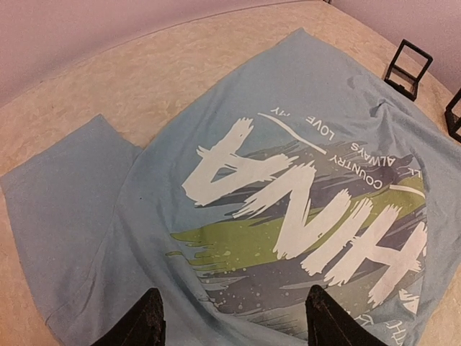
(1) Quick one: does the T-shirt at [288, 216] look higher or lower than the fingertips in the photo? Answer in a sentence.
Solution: The T-shirt at [288, 216] is higher in the photo.
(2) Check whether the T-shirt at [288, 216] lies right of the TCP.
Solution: yes
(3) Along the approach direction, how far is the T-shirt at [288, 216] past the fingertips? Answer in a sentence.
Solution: Only counting the approach direction, the T-shirt at [288, 216] is forward of the fingertip plane by 13.7 centimetres.
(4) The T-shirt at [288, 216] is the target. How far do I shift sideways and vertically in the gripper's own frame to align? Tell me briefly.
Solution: Move the gripper 5.5 centimetres right and 5.7 centimetres down.
